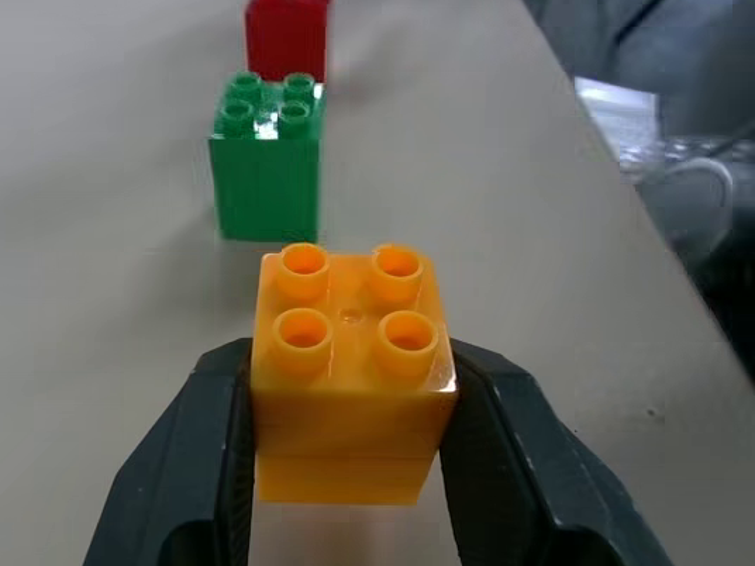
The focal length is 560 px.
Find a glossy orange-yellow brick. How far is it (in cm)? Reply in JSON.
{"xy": [345, 369], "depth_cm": 8.6}
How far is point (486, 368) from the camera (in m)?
0.083
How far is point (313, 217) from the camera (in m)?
0.170
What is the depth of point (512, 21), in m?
0.279
